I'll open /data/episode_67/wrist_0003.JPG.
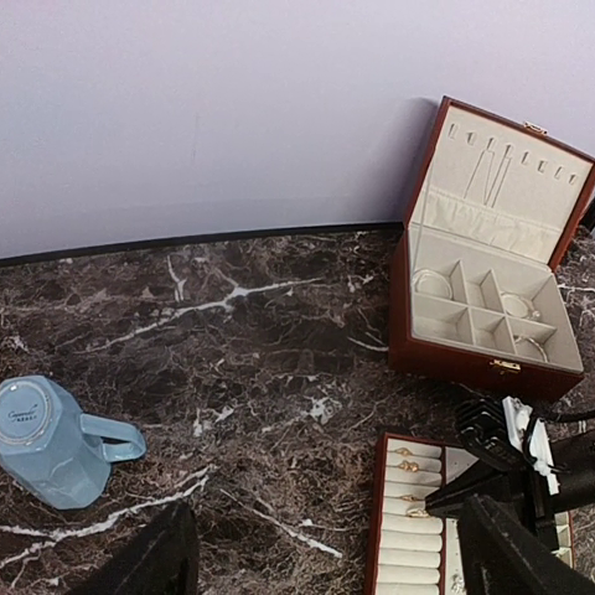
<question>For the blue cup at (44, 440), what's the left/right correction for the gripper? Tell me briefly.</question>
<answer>Approximately 17.9 cm left.</answer>
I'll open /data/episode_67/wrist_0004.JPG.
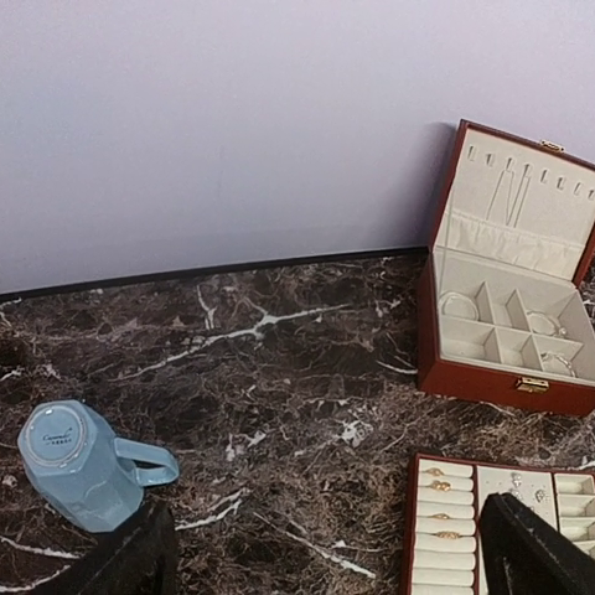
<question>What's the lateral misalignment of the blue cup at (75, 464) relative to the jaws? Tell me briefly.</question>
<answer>16.2 cm left, roughly.</answer>
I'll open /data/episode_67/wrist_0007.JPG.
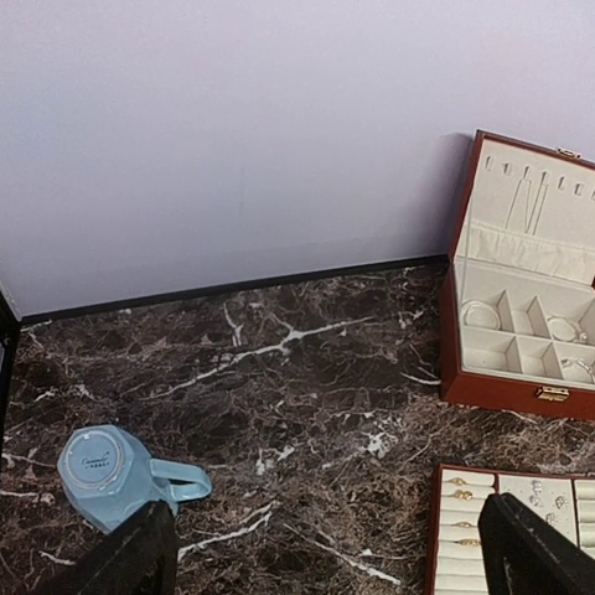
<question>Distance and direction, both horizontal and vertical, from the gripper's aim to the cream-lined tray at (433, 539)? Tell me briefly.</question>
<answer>9.6 cm right and 23.8 cm down should do it.</answer>
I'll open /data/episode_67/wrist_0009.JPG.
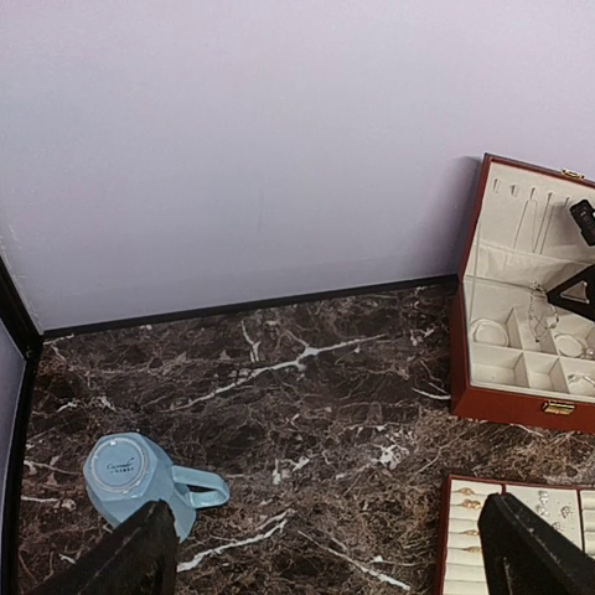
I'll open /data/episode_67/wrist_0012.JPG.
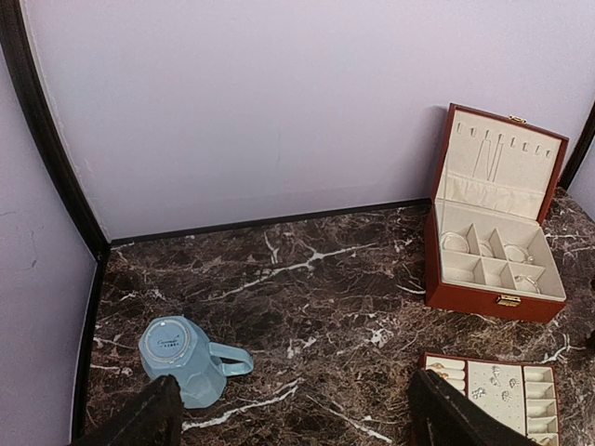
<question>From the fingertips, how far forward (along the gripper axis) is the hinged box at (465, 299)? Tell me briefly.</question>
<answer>25.7 cm ahead.</answer>
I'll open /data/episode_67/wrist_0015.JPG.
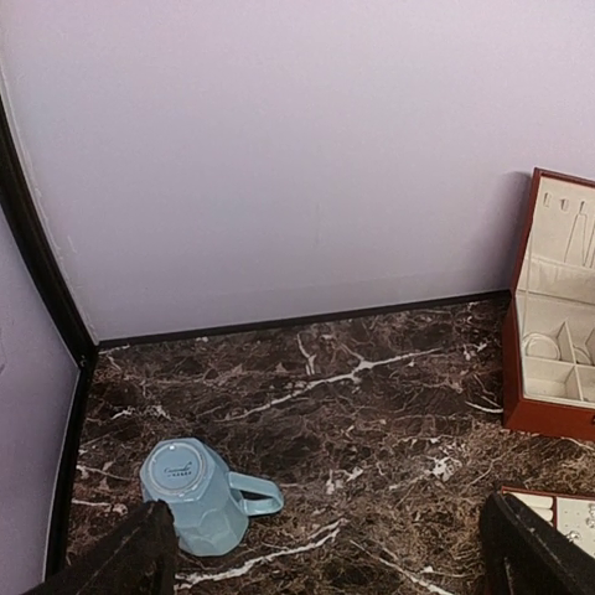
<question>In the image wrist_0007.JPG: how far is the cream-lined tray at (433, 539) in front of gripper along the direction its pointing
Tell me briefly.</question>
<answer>Around 14.9 cm forward.</answer>
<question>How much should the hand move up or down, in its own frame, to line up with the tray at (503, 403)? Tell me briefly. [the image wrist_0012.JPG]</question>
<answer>That's 23.2 cm down, gripper frame.</answer>
